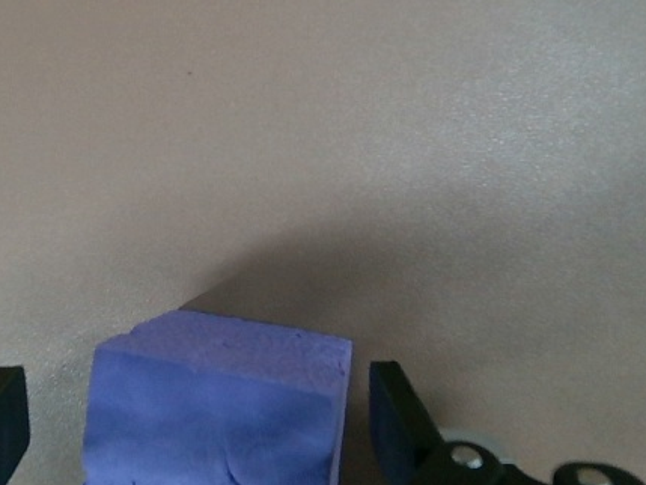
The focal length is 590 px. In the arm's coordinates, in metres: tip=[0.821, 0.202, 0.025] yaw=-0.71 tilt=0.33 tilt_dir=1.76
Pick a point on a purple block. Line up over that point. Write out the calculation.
Purple block: pixel (213, 430)
Going straight down, the gripper lands at: (199, 371)
Offset right in the picture ≈ 0.012 m
Offset up in the picture ≈ -0.005 m
Picture right, in the arm's axes = (cos(yaw), sin(yaw)) = (cos(-0.71), sin(-0.71)) = (0.758, -0.652)
Picture up, in the arm's axes = (-sin(yaw), cos(yaw)) = (0.652, 0.758)
Move = offset right * picture right + offset up * picture up = 0.012 * (0.758, -0.652) + (-0.005) * (0.652, 0.758) = (0.006, -0.012) m
Target = tip + move = (0.821, 0.202) + (0.006, -0.012) = (0.827, 0.190) m
Length of the move = sqrt(0.006^2 + (-0.012)^2) = 0.013 m
Lined up to begin with (within 0.02 m)? 0.013 < 0.02, so yes
